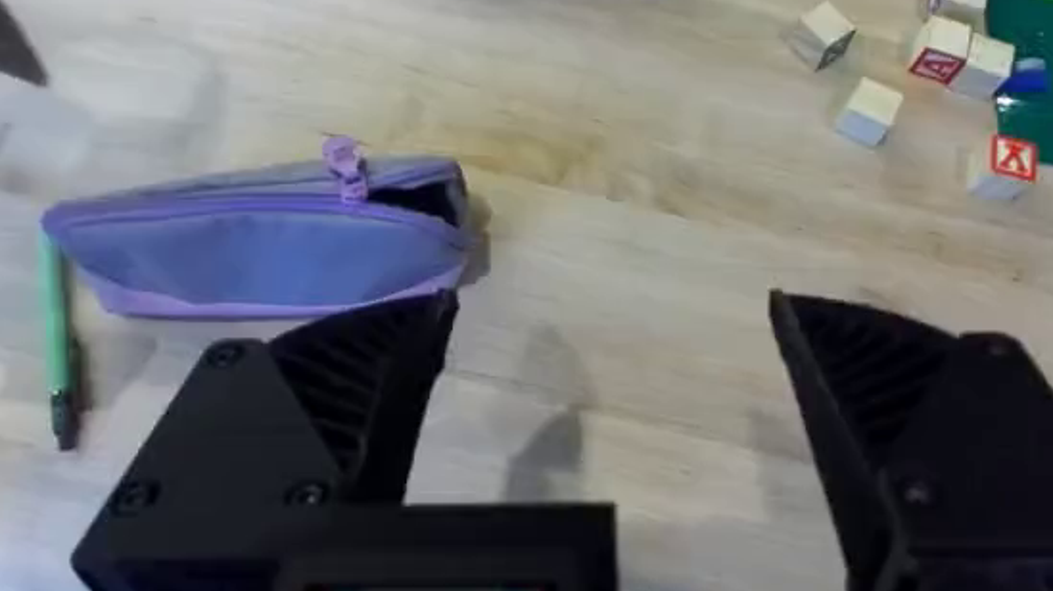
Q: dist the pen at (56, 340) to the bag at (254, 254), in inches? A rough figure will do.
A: 6 inches
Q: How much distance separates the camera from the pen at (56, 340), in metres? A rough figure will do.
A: 0.41 metres
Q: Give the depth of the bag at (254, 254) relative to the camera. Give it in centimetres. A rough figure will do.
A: 37 centimetres
